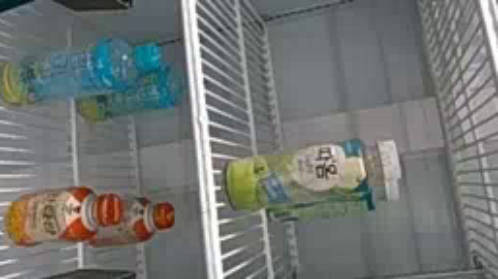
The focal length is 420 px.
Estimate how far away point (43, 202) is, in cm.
48.9
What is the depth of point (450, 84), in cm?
60.4
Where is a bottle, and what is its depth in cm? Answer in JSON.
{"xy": [99, 70], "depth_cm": 48.5}
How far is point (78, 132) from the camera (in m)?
0.656
